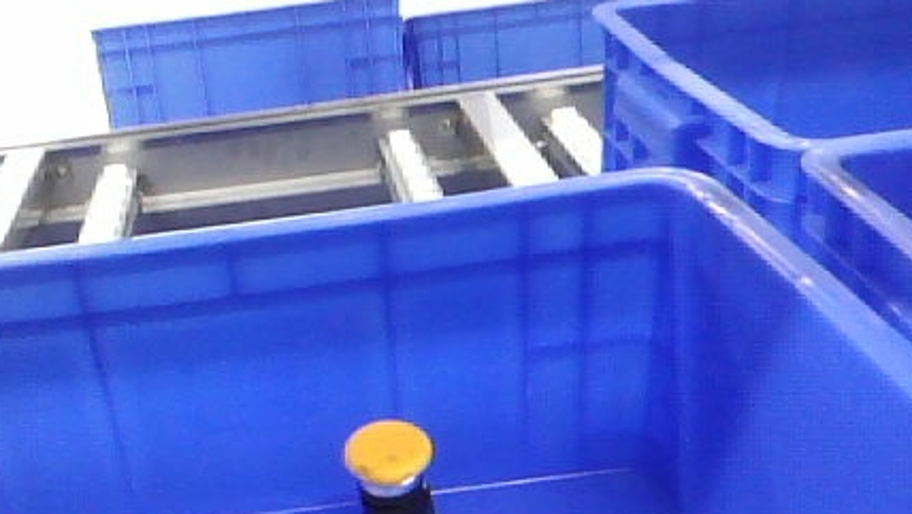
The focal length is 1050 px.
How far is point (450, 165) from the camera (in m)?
1.135
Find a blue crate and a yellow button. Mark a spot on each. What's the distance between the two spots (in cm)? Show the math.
Blue crate: at (307, 54), depth ≈ 148.4 cm
Yellow button: at (388, 451), depth ≈ 45.8 cm
Difference in the image plane ≈ 49.4 cm
Depth difference = 148.4 - 45.8 = 102.6 cm
Distance = sqrt(difference in the image plane^2 + depth difference^2) = sqrt(49.4^2 + 102.6^2) = 113.9 cm
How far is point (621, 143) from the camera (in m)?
0.738
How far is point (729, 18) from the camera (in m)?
0.769
